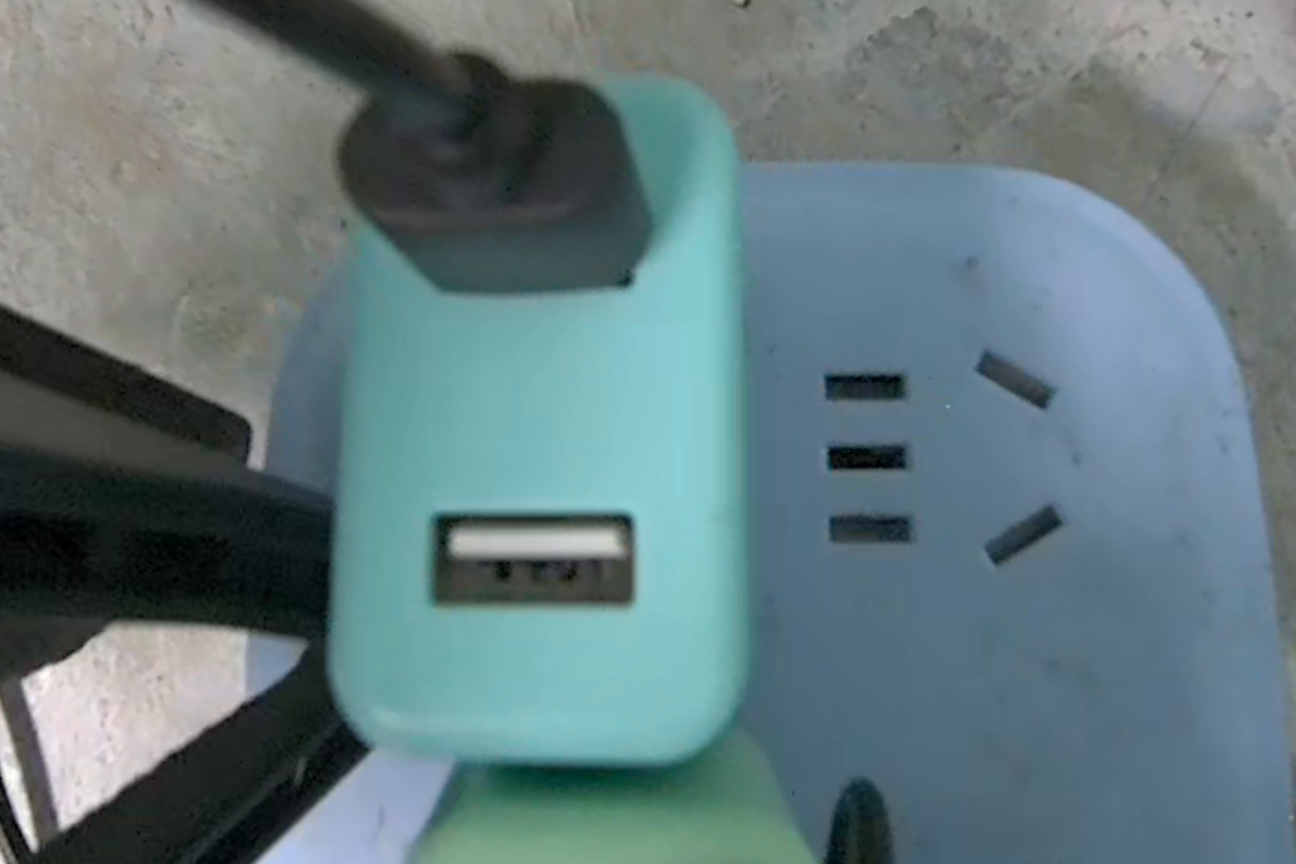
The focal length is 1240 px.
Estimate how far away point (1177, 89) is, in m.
0.146
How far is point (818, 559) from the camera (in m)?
0.114
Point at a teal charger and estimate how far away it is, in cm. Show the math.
Pixel: (546, 420)
Endpoints: (342, 421), (745, 421)
Size in the image = 745 - 342 = 403 px
Physical size ≈ 2.4 cm
Distance from the camera = focal length · physical size / size in the image = 1240 · 2.4 / 403 = 7.4 cm
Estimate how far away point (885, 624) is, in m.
0.113
